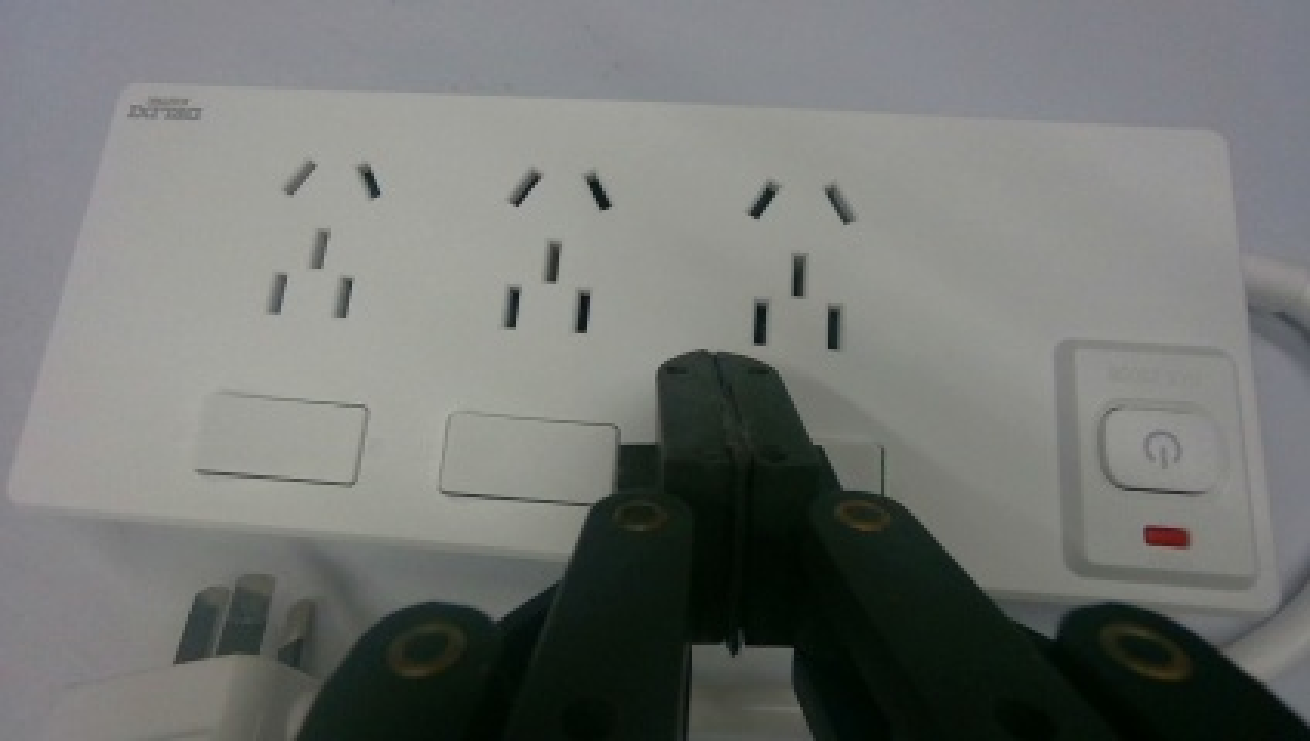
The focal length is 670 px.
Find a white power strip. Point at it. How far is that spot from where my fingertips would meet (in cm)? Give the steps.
Where the fingertips would meet: pixel (707, 408), depth ≈ 11.2 cm
White power strip: pixel (650, 279), depth ≈ 12.0 cm
Ahead = object depth - fingertip depth = 12.0 - 11.2 = 0.8 cm
Right of the fingertips ≈ -0.9 cm
Down from the fingertips ≈ -2.3 cm
Total distance = √(ahead² + right² + down²) = √(0.8² + (-0.9)² + (-2.3)²) = 2.6 cm
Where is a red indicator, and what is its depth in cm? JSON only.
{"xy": [1169, 538], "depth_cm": 10.4}
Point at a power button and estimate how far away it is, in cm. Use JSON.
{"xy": [1160, 449], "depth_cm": 10.7}
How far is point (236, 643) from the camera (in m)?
0.114
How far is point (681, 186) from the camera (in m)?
0.124
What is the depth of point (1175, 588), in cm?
10.4
